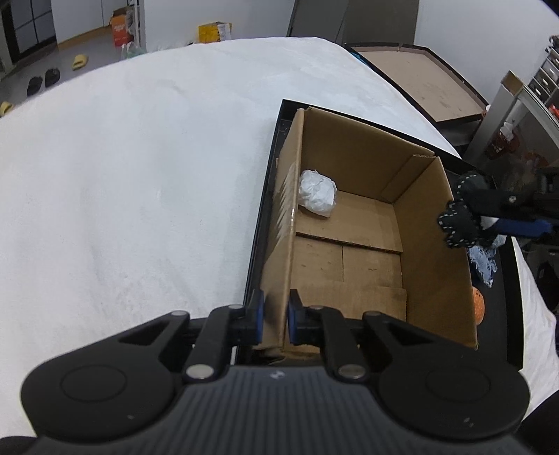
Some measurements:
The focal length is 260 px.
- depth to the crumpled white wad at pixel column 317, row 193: 24.5 cm
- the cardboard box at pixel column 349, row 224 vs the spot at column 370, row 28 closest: the cardboard box at pixel column 349, row 224
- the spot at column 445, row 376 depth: 4.9 cm
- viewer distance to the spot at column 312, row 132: 22.7 cm
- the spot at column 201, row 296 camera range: 21.8 cm
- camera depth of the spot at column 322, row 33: 108.4 cm
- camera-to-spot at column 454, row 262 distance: 18.2 cm
